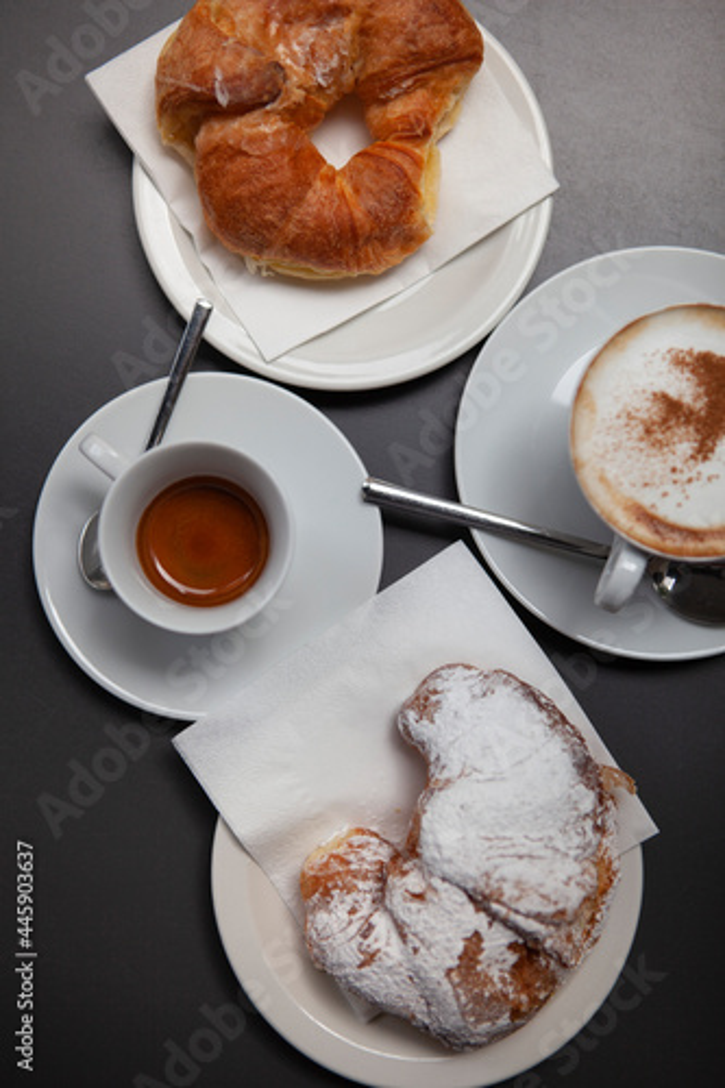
width check, the white ceramic plate @ (395, 320) vs 290mm: is it wider
Return a boolean. False
Would a ruler show the baked croissant crust @ (471, 864) as wider than 50mm? Return a boolean. True
Determine the length of the white paper napkin under croissant @ (349, 719). 127mm.
Check the length of the metal spoon in cup @ (153, 438). 108mm.
